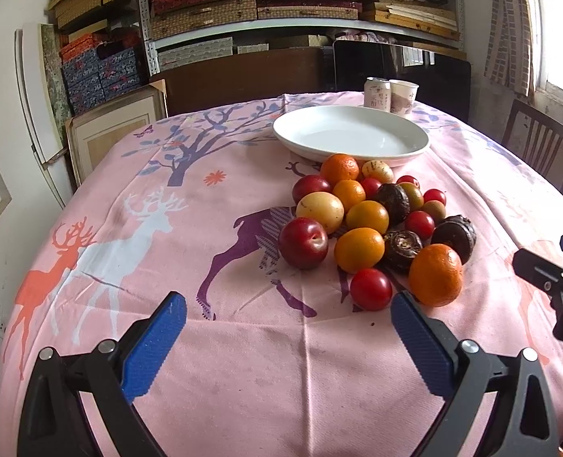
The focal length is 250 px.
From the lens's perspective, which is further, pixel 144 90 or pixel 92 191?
pixel 144 90

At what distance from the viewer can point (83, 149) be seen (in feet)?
3.32

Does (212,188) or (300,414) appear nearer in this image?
(300,414)

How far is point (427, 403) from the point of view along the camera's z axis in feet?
0.35

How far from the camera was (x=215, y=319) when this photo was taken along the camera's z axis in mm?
177

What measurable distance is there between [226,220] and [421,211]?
0.655 ft

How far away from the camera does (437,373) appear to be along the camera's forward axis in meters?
0.06

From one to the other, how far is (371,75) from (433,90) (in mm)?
433

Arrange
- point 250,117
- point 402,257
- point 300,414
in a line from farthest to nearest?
point 250,117
point 402,257
point 300,414

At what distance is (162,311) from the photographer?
9.1 cm

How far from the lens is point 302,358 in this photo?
0.15m

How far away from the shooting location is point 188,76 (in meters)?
1.03

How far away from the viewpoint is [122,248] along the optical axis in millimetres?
238

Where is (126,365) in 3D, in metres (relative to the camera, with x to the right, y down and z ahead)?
(-0.049, 0.043, 0.059)

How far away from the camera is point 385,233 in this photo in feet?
0.69

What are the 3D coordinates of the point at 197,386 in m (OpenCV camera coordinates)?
(-0.056, 0.105, 0.135)

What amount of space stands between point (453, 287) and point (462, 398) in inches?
4.86

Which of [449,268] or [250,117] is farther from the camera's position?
[250,117]

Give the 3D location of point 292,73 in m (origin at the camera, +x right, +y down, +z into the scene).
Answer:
(0.050, -0.784, 1.092)

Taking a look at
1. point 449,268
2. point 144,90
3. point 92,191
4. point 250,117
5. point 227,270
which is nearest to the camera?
point 449,268

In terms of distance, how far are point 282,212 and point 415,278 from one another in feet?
0.51

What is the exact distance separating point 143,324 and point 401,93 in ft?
2.01

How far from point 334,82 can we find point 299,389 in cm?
132.2
